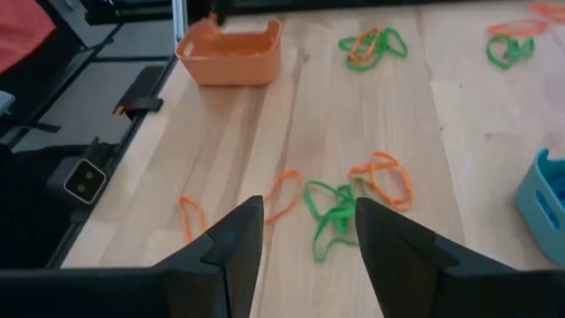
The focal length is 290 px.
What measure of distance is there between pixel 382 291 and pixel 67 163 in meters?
0.374

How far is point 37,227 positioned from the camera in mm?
382

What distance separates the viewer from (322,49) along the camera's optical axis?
479 millimetres

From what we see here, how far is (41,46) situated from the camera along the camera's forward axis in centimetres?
184.7

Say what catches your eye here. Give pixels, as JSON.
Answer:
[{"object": "orange basket", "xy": [231, 53]}]

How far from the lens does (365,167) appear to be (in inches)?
12.99

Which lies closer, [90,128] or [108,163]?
[108,163]

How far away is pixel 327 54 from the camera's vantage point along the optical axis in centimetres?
47.0

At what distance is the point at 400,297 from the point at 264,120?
34.4 centimetres

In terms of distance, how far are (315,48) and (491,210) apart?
349 mm

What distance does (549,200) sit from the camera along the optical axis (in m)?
0.229

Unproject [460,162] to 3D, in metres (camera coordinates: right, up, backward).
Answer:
(0.199, -0.003, -0.320)

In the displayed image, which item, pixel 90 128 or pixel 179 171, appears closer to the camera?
pixel 179 171

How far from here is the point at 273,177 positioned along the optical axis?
0.343m

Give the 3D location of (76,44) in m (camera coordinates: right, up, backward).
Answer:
(-1.563, 0.875, -2.140)

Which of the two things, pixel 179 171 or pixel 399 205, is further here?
pixel 179 171

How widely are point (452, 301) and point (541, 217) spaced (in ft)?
0.881

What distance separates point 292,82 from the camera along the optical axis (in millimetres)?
440
